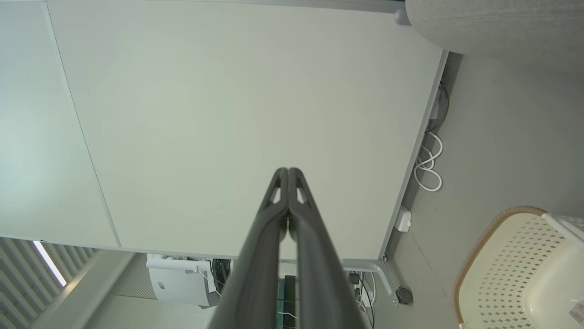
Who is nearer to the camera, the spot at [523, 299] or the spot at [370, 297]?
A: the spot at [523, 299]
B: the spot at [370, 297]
A

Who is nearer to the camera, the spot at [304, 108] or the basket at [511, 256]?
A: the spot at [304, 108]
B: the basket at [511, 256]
B

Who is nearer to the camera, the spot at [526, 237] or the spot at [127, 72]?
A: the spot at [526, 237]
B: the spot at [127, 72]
A

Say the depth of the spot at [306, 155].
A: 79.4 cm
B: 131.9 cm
A

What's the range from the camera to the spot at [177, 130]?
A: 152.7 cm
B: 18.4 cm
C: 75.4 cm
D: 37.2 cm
C

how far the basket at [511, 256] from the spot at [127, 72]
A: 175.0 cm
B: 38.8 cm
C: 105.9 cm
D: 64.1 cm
C

